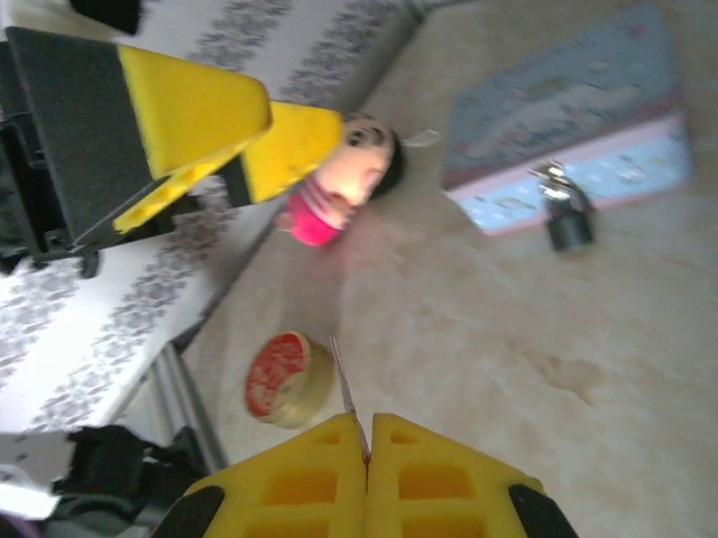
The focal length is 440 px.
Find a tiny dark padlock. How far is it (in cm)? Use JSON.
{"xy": [568, 220], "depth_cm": 33.9}
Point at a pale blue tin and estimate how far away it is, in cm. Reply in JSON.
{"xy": [561, 112], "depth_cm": 33.2}
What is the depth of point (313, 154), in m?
0.227
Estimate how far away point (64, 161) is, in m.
0.122
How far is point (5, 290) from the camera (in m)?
0.606
